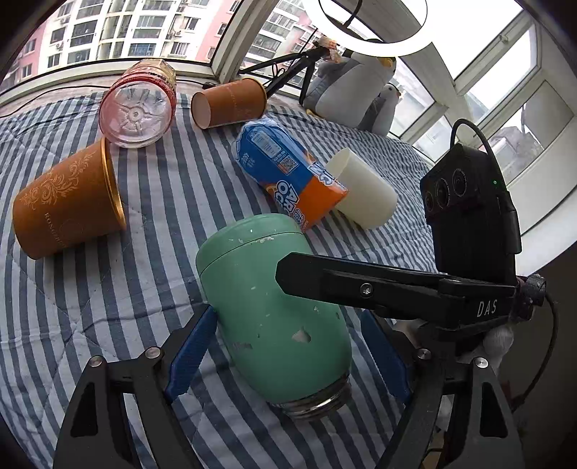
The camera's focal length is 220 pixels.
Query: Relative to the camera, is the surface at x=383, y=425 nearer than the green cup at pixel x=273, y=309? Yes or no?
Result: No
